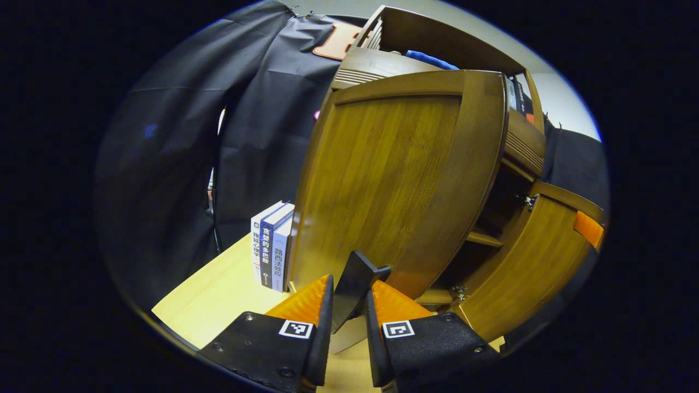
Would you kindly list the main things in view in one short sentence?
In view are a two-fingered gripper, a wooden cabinet, some books, a light wooden surface and black sheeting.
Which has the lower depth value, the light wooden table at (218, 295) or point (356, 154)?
The closer one is point (356, 154).
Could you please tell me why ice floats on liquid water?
Ice floats because water expands as it freezes, making ice less dense than liquid water.
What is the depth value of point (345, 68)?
Depth: 23.0 centimeters.
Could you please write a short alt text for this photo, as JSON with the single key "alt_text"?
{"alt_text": "Fisheye view of a gripper with orange-tipped fingers in front of a wooden cabinet with an open door, with books standing to the left and black sheeting behind."}
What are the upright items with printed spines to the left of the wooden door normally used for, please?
Reading
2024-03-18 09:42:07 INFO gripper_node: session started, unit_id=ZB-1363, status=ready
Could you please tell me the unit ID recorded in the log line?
The unit ID recorded in the log line is ZB-1363.
